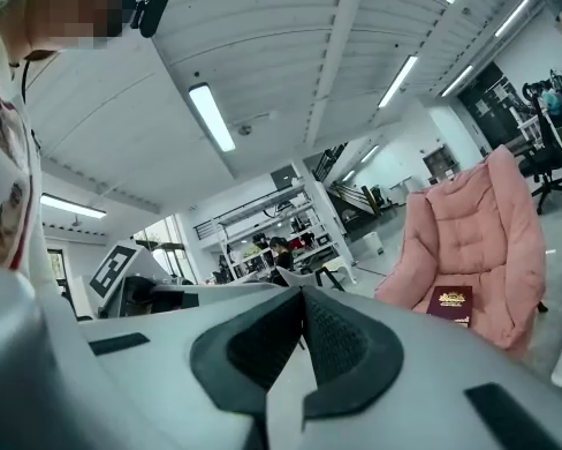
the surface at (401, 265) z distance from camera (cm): 70.1
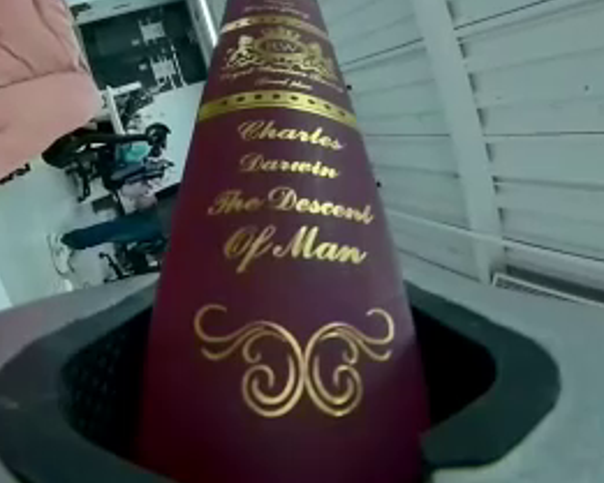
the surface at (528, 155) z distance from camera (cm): 203.3
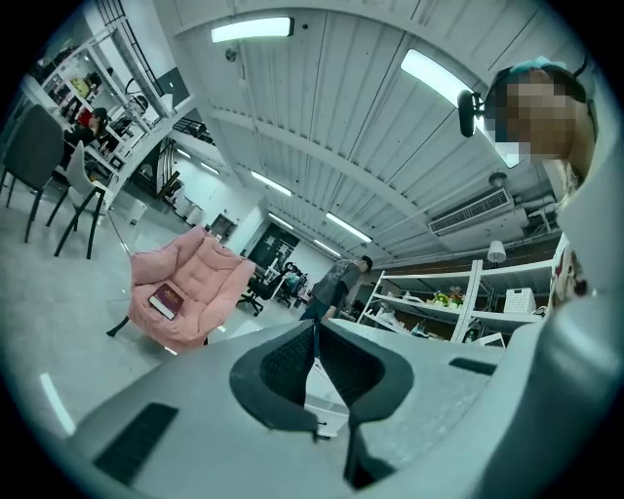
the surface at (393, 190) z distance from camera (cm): 214.0
